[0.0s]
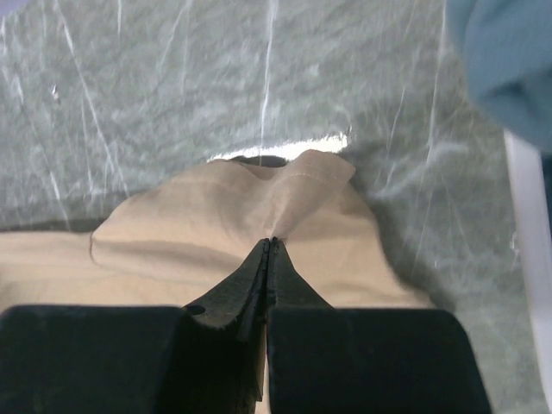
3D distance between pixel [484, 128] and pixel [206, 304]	191 mm
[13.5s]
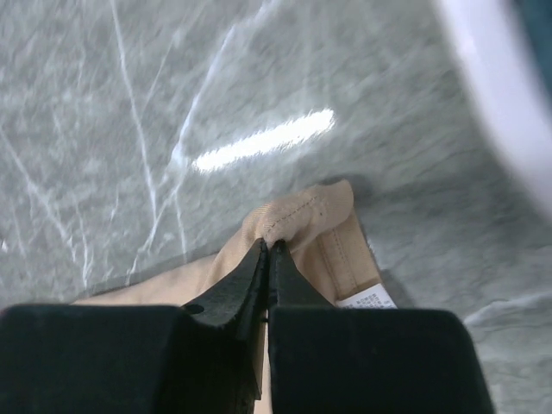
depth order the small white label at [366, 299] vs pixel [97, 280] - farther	pixel [97, 280]
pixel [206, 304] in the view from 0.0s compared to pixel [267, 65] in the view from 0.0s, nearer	pixel [206, 304] in the view from 0.0s
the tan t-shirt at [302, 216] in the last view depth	153 mm
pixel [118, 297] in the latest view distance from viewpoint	259 mm
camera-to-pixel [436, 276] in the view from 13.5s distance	163 mm
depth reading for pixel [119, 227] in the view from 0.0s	335 mm
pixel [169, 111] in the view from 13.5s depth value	198 mm
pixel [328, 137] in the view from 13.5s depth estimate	166 mm
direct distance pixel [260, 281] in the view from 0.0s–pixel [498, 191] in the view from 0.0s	171 mm
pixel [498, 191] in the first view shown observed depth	199 mm
